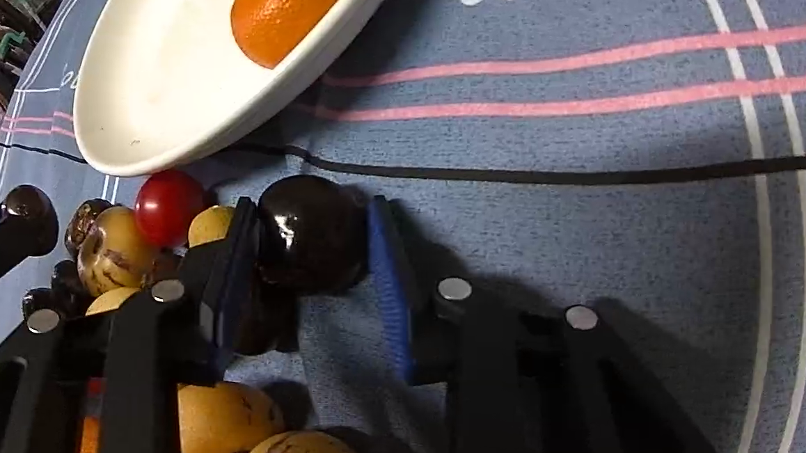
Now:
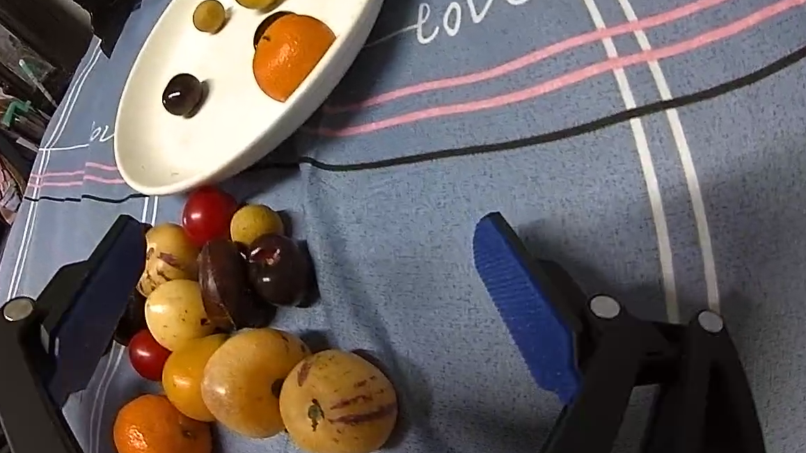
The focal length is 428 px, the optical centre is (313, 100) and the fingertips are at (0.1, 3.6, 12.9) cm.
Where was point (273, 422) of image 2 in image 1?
out of view
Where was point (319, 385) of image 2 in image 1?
out of view
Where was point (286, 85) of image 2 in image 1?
[274, 47]
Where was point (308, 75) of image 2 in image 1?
[307, 34]
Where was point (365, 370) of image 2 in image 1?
out of view
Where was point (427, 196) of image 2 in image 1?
[460, 235]
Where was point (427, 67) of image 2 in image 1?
[472, 39]
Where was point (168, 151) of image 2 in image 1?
[132, 110]
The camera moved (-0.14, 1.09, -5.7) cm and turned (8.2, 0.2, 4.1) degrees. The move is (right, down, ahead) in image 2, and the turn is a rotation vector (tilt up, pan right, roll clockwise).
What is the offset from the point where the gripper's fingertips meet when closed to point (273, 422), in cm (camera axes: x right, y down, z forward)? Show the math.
In image 1: out of view, so can't triangulate
Depth ~ 11.8 cm
Right of the camera ~ -1.4 cm
Down from the camera ~ 11.2 cm
Offset = (right, down, depth) - fingertips = (-1.4, 11.2, 11.8) - (0.1, 3.6, 12.9) = (-1.5, 7.6, -1.1) cm
Between the fingers? no
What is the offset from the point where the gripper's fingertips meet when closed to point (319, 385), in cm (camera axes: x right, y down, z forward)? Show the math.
In image 1: out of view, so can't triangulate
Depth ~ 11.1 cm
Right of the camera ~ 0.2 cm
Down from the camera ~ 8.8 cm
Offset = (right, down, depth) - fingertips = (0.2, 8.8, 11.1) - (0.1, 3.6, 12.9) = (0.1, 5.2, -1.8) cm
Between the fingers? no
